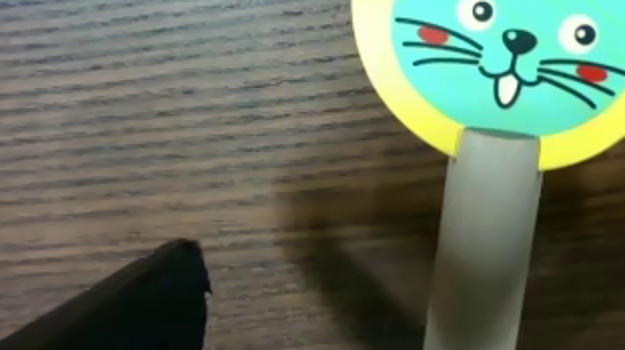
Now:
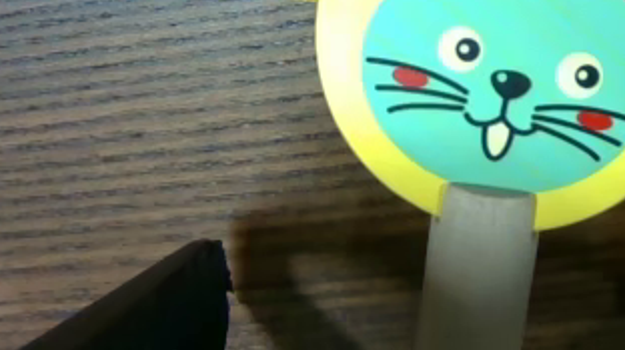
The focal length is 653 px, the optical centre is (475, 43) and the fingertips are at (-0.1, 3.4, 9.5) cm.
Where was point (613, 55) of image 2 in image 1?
[608, 16]
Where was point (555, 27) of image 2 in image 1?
out of view
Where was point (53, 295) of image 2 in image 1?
[109, 237]
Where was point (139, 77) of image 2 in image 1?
[192, 40]
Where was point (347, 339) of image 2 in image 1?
[371, 278]
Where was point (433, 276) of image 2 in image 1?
[450, 211]
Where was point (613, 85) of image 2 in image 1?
[608, 42]
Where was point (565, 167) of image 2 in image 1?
[566, 113]
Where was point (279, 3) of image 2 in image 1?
out of view
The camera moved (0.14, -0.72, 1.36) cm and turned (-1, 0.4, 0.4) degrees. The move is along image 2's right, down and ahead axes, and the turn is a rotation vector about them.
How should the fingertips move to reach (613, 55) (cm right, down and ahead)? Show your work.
Same point in image 1: (608, 16)
Lens distortion: small
With the camera's turn undone = (608, 16) rotated by (1, -0.4, -0.4) degrees = (603, 4)
Disparity in y = 4 − 55 = -51 px
Pixels from centre = 4 − 43 = -39 px
Depth = (focal length × move down − pixels from centre × move ahead) / disparity = (653 × (-0.72) − (-39) × 1.36) / (-51) = (-470.16 − (-53.04)) / (-51) = -417.12 / (-51) = 8.2 cm
Right of the camera = (x − centre x) × depth / focal length = (613 − 475) × 8.2 / 653 = 1.7 cm
Down from the camera = (y − centre y) × depth / focal length = (55 − 43) × 8.2 / 653 = 0.2 cm
Offset = (right, down, depth) − fingertips = (1.7, 0.2, 8.2) − (-0.1, 3.4, 9.5) = (1.8, -3.2, -1.3) cm
Between the fingers? no
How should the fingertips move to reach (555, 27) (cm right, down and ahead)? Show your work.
Same point in image 1: out of view, so can't triangulate
Estimated depth ≈ 8.2 cm
Right of the camera = (x − centre x) × depth / focal length = (555 − 475) × 8.2 / 653 = 1.0 cm
Down from the camera = (y − centre y) × depth / focal length = (27 − 43) × 8.2 / 653 = -0.2 cm
Offset = (right, down, depth) − fingertips = (1.0, -0.2, 8.2) − (-0.1, 3.4, 9.5) = (1.1, -3.6, -1.3) cm
Between the fingers? no
